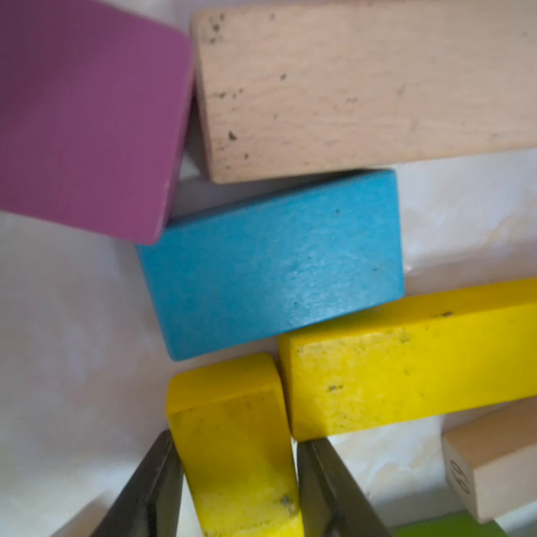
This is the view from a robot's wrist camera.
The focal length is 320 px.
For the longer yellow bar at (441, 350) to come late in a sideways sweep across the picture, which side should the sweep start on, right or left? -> Left.
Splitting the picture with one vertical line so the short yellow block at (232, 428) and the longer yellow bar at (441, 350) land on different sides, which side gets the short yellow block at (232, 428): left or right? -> Left.
